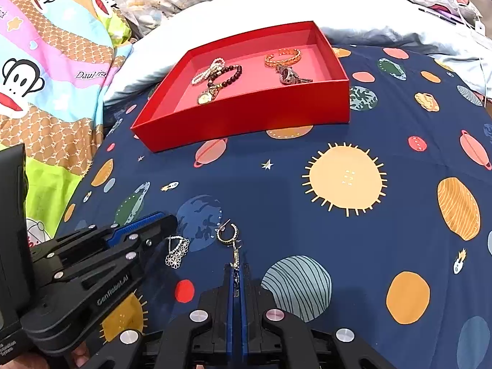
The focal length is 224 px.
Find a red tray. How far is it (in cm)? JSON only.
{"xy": [247, 119], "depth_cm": 20.6}
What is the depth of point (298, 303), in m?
0.14
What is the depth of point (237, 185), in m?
0.20
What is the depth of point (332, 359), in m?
0.06
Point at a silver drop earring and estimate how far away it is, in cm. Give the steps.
Pixel: (176, 250)
Endpoints: (176, 269), (178, 235)
Apparent size = √((178 - 176)² + (269 - 235)²) = 34 px
Actual size ≈ 3.0 cm
Distance = focal length × actual size / apparent size = 224 × 3.0 / 34 = 19.8 cm
